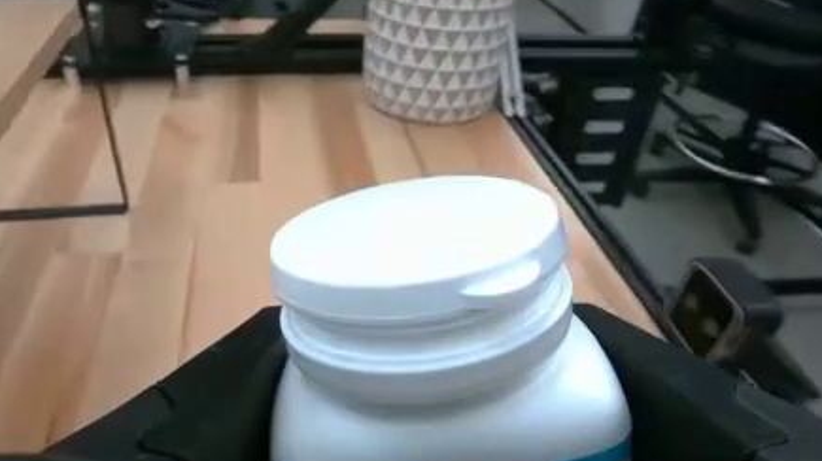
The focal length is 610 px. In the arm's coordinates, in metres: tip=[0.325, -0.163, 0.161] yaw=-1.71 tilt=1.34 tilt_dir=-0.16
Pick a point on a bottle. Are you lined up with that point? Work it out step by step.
Bottle: at (450, 414)
Going straight down, the gripper lands at: (423, 338)
Gap right in the picture ≈ -0.001 m
Gap up in the picture ≈ -0.031 m
Picture right, in the arm's axes = (cos(yaw), sin(yaw)) = (cos(-1.71), sin(-1.71)) = (-0.139, -0.990)
Picture up, in the arm's axes = (-sin(yaw), cos(yaw)) = (0.990, -0.139)
Move = gap right × picture right + gap up × picture up = -0.001 × (-0.139, -0.990) + (-0.031) × (0.990, -0.139) = (-0.031, 0.005) m
Goal = tip + move = (0.325, -0.163) + (-0.031, 0.005) = (0.294, -0.158) m
Length of the move = √((-0.031)² + 0.005²) = 0.031 m
Lined up (within 0.02 m)? 0.031 ≥ 0.02, so no
